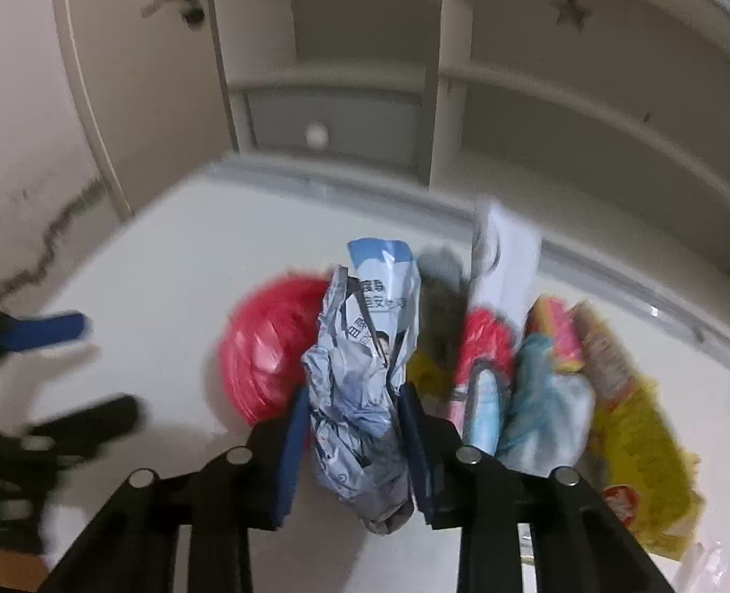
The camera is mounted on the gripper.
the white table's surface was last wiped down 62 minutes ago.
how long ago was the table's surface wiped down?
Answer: it was wiped down 62 minutes ago.
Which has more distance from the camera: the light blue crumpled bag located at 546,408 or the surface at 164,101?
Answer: The surface at 164,101.
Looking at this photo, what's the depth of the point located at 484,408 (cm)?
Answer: 11.4 cm.
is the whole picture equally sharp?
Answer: no, the background and the stuff on the far left look blurrier than the middle.
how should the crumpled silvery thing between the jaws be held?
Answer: with a light but steady squeeze
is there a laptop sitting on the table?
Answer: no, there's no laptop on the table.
